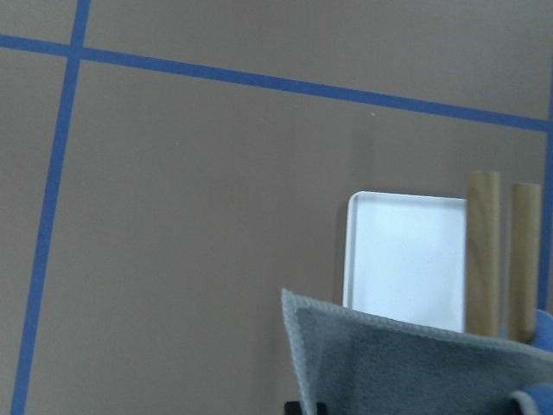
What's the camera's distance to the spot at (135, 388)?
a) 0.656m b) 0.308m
b
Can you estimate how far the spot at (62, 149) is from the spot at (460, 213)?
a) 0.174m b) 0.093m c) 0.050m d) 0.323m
d
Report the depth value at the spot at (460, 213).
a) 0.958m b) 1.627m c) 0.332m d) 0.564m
c
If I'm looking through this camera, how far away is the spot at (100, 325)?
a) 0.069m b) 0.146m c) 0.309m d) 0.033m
c
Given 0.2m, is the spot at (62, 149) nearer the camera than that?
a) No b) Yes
a
